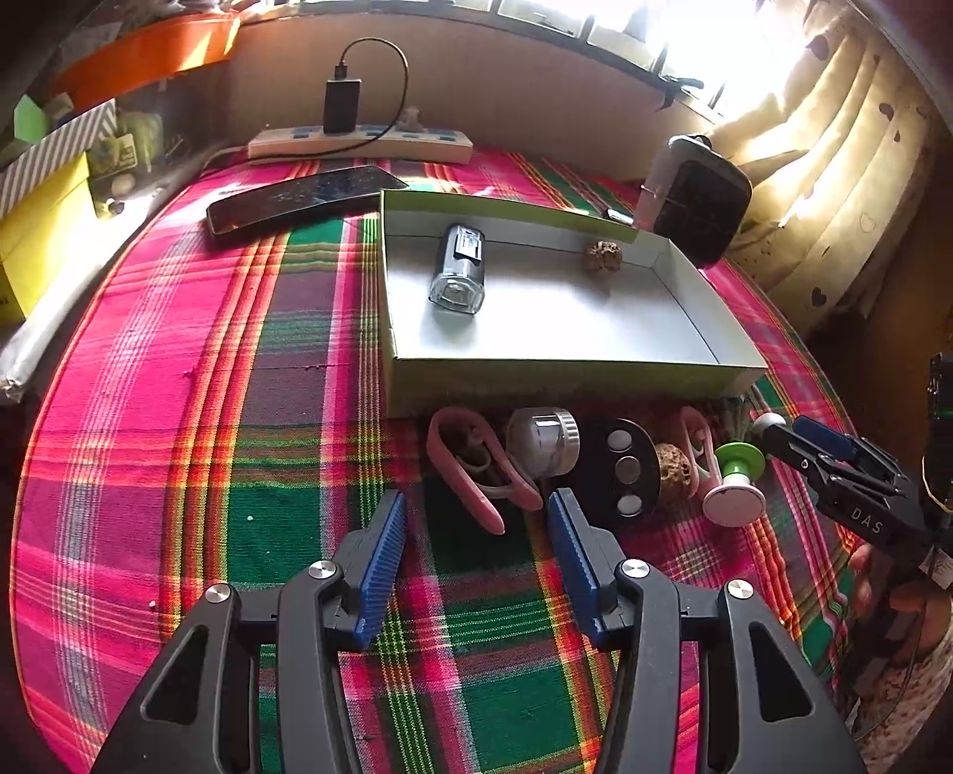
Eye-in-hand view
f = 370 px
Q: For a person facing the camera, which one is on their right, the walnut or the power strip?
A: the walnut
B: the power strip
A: B
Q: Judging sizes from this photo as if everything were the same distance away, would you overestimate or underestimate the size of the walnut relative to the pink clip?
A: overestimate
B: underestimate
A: B
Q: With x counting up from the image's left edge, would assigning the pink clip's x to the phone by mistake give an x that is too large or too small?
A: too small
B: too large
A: B
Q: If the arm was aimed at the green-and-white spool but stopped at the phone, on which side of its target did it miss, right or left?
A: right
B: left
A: B
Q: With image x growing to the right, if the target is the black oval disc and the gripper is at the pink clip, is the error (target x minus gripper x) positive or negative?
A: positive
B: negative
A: A
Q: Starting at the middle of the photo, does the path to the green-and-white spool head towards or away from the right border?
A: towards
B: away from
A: A
